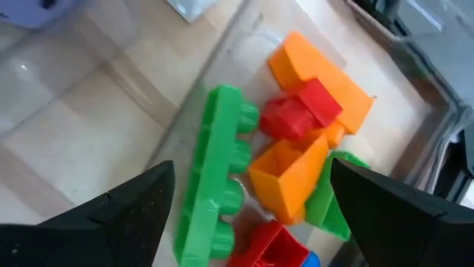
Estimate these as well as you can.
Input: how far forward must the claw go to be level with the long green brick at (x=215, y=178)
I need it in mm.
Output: 52mm more.
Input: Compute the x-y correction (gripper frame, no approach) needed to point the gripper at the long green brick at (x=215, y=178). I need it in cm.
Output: Move 2.5cm left and 3.4cm down.
